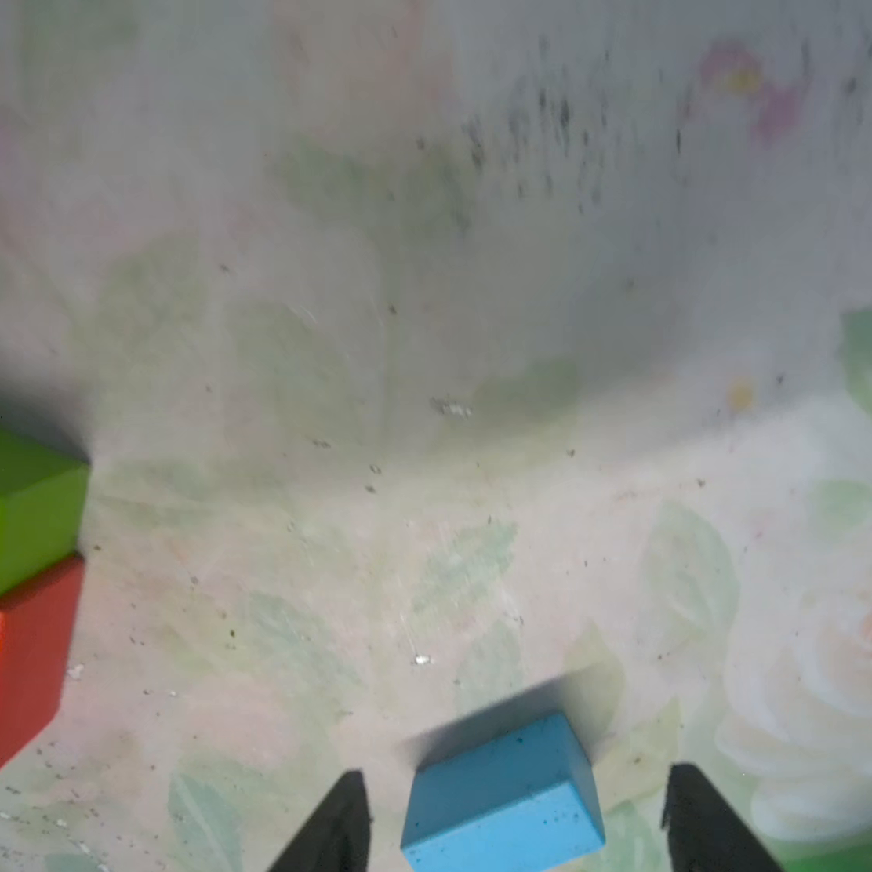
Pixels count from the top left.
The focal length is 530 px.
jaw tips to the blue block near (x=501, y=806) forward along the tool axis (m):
0.038
